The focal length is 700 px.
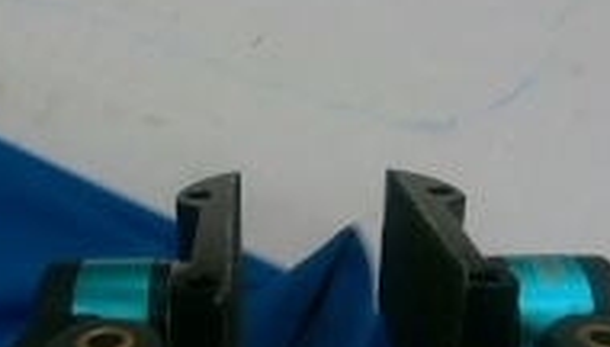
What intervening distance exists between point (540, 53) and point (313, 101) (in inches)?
2.45

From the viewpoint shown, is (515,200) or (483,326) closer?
(483,326)

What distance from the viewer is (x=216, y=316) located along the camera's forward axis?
78 mm

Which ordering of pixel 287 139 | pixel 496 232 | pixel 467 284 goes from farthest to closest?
1. pixel 287 139
2. pixel 496 232
3. pixel 467 284

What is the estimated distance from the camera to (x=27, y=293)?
161mm

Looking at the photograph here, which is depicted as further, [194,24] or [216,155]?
[194,24]

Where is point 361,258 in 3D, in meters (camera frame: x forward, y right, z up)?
(0.158, 0.012, -0.019)

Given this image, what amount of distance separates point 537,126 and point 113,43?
124 millimetres

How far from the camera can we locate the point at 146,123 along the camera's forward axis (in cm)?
19.3

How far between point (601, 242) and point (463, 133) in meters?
0.042

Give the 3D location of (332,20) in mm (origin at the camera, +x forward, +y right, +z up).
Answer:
(210, 7, 44)

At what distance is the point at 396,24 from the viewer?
8.17 inches

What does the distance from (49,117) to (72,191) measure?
34mm

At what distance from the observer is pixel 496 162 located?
0.177 metres

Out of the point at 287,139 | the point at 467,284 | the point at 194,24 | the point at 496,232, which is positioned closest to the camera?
the point at 467,284

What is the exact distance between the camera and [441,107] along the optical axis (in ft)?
0.617

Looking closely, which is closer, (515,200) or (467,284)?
(467,284)

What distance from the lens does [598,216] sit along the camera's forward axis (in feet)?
0.546

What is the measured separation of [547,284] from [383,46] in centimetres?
12.7

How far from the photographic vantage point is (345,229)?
16.2 cm

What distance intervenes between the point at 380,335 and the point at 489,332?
66mm

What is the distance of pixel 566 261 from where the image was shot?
8.8cm

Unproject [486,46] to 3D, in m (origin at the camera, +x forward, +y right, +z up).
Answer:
(0.199, 0.049, 0.034)
